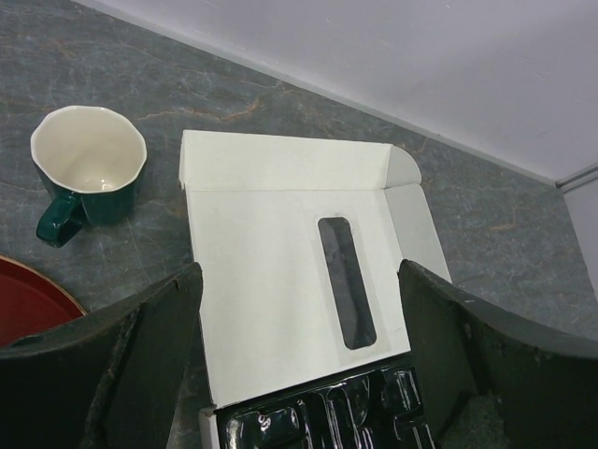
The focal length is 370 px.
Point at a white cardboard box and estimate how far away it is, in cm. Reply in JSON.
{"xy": [260, 192], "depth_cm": 40.8}
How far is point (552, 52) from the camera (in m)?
0.57
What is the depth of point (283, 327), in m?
0.37
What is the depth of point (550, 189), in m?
0.84
